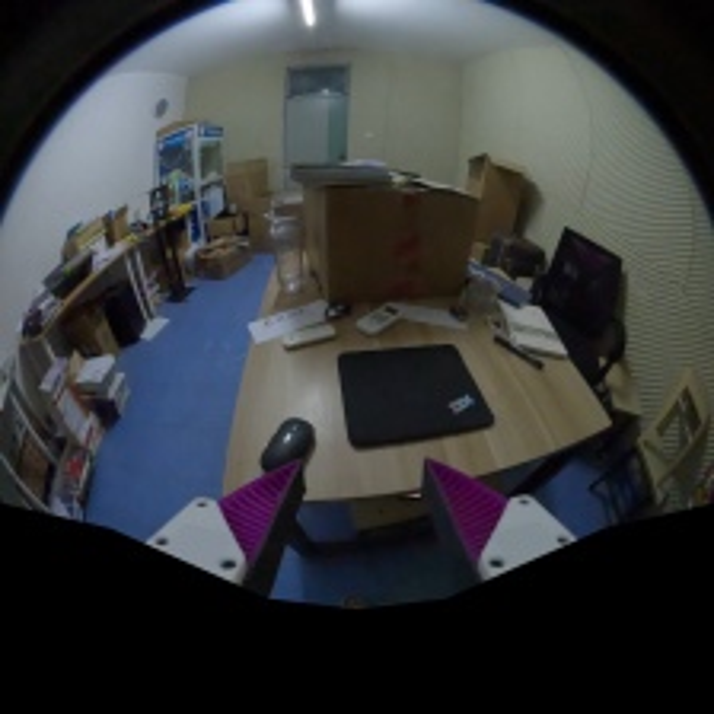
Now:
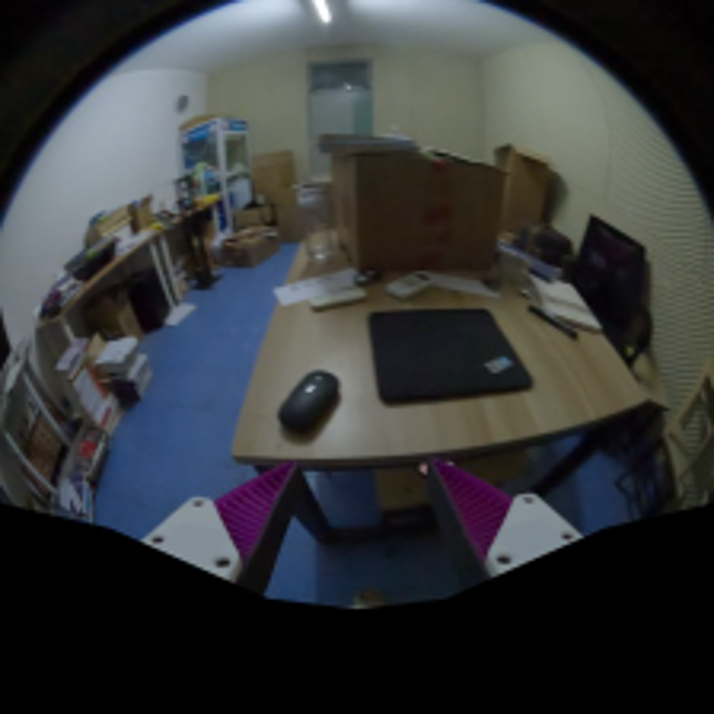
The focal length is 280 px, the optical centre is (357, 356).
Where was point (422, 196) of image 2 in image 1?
[392, 229]
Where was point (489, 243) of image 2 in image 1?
[459, 271]
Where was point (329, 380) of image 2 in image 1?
[304, 428]
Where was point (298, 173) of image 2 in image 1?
[271, 181]
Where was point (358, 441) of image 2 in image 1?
[332, 484]
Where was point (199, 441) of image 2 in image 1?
[180, 460]
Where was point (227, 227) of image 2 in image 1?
[200, 237]
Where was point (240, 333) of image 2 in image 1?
[214, 348]
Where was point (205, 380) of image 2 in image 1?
[182, 398]
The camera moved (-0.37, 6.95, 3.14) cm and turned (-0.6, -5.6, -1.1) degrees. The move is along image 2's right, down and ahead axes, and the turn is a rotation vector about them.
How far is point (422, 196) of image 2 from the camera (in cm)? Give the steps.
In image 1: (392, 229)
Lens distortion: too large to triangulate
Depth ≈ 56.0 cm
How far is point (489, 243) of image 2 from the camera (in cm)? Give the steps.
In image 1: (459, 271)
Lens distortion: too large to triangulate
Depth ≈ 67.0 cm
